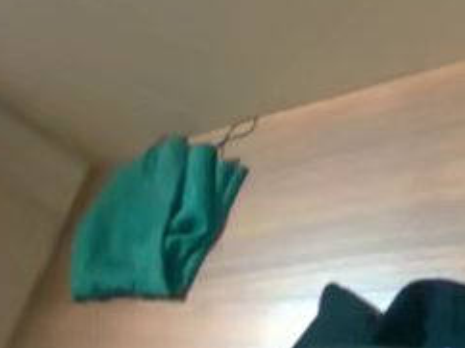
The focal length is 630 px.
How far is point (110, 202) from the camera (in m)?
0.94
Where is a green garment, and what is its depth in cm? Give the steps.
Position in the image: (152, 223)
Edges: (111, 297), (195, 147)
Size in pixels = sqrt((195 - 111)**2 + (297 - 147)**2) = 172 px
True size ~ 23.1 cm
Depth = focal length * true size / size in pixels = 630 * 23.1 / 172 = 84.6 cm
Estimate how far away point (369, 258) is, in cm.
62.5
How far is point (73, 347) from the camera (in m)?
0.86
